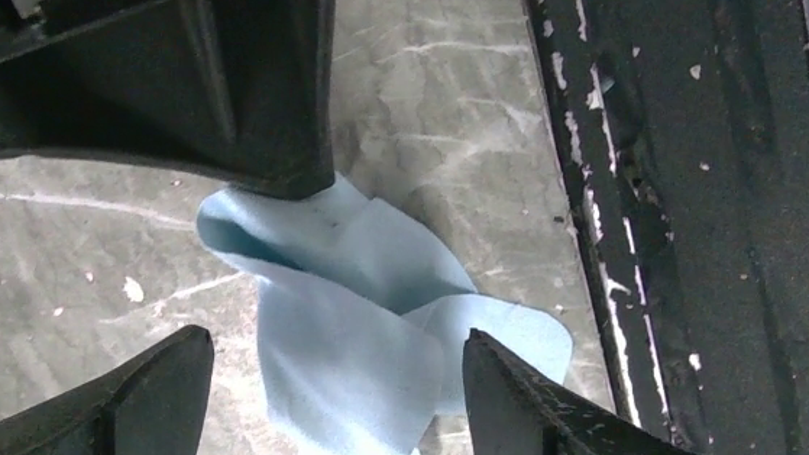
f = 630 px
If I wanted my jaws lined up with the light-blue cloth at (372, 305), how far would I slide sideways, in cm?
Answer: right: 1
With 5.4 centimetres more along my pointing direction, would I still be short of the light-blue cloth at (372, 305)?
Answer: No
